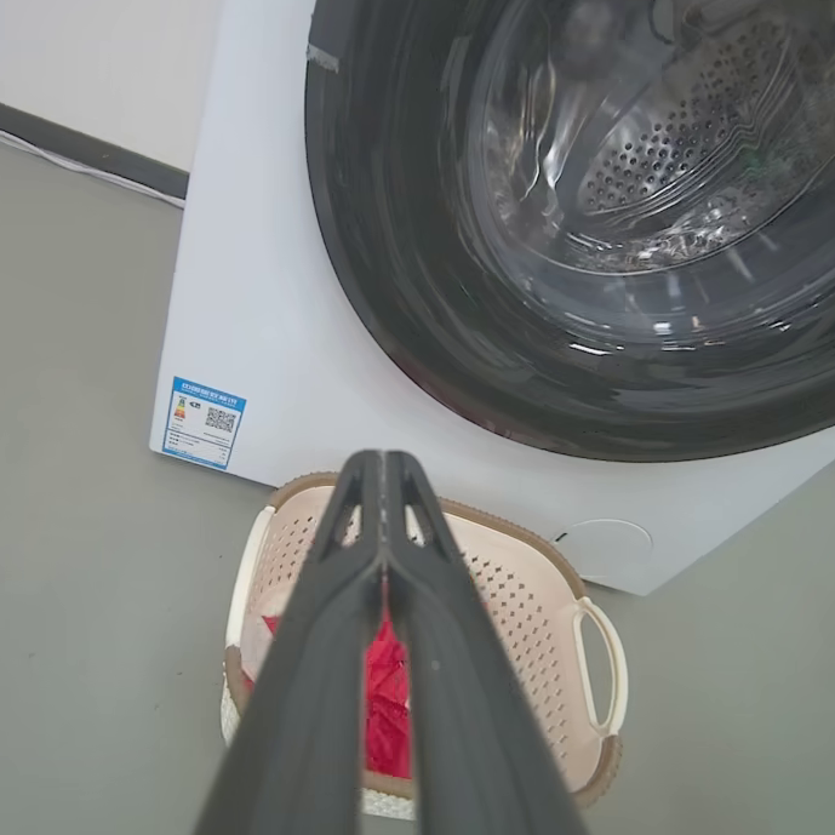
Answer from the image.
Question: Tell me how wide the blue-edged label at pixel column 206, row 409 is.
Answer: Around 7 cm across.

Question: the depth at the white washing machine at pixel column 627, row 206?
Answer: About 45 cm from the camera.

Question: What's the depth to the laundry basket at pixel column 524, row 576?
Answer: Around 56 cm.

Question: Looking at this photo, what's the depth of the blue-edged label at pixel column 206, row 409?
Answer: Estimated at 56 cm.

